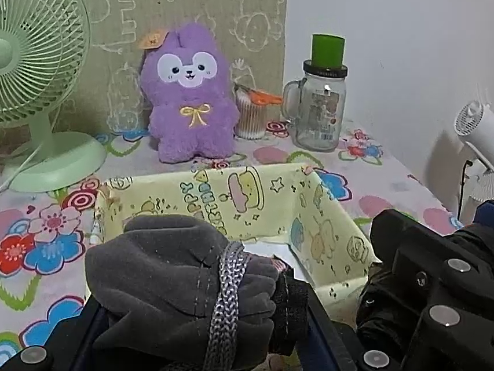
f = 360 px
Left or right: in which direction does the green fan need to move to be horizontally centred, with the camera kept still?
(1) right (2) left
1

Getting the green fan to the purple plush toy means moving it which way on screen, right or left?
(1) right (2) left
1

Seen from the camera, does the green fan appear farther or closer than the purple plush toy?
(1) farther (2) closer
2

